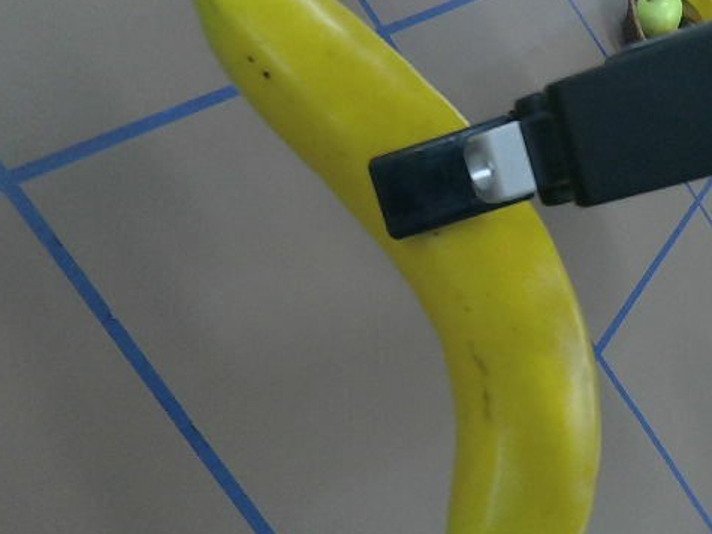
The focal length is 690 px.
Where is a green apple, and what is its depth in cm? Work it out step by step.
Pixel: (658, 6)
Edge pixels: (637, 18), (681, 4)
Size in the image = sqrt((681 - 637)^2 + (18 - 4)^2) = 46 px
True size: about 6.5 cm
Depth = focal length * true size / size in the image = 690 * 6.5 / 46 = 97.5 cm
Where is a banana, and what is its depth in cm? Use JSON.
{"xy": [346, 102], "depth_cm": 18.8}
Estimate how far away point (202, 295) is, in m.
0.47
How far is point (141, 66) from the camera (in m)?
0.50
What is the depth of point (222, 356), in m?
0.46
